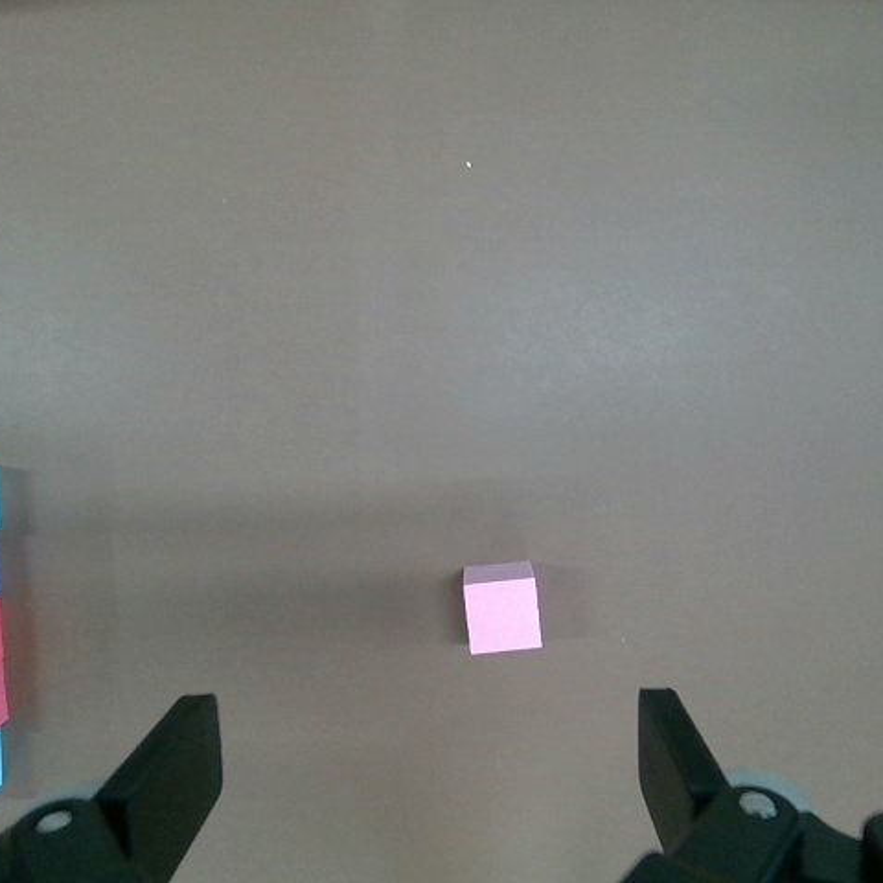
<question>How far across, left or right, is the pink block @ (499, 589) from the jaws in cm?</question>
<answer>Right 3.3 centimeters</answer>
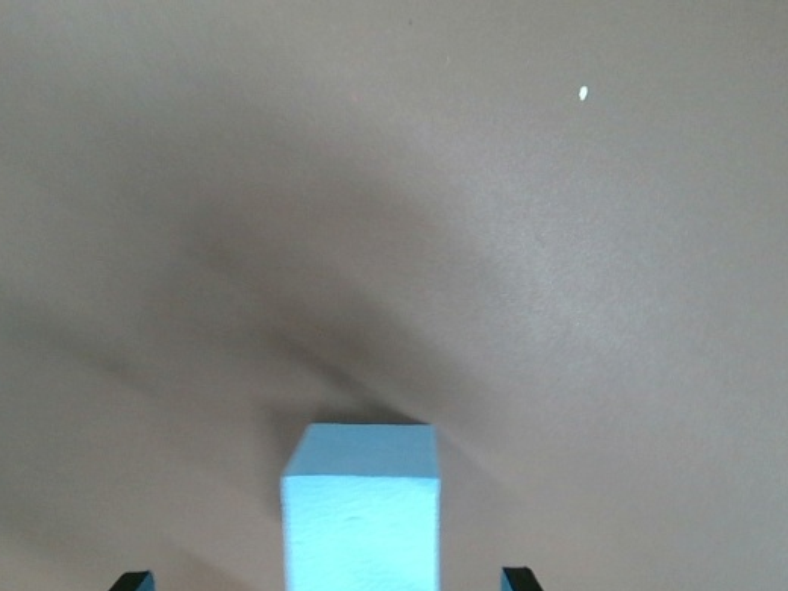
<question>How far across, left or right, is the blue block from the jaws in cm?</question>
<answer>Right 0.9 centimeters</answer>
